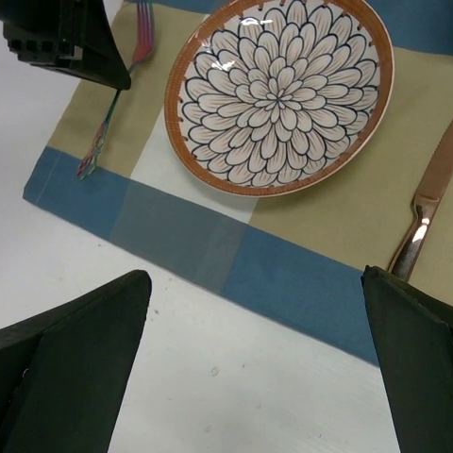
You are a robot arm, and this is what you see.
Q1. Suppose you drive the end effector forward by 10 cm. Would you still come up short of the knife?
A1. Yep.

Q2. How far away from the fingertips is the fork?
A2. 32.4 cm.

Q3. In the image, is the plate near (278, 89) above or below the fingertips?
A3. Above.

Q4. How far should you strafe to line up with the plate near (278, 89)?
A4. Right by 1.6 cm.

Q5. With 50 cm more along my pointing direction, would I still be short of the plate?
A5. Nope.

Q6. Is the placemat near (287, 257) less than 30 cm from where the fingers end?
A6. Yep.

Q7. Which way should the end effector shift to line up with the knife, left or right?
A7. Right.

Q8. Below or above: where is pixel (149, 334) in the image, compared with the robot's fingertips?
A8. Below.

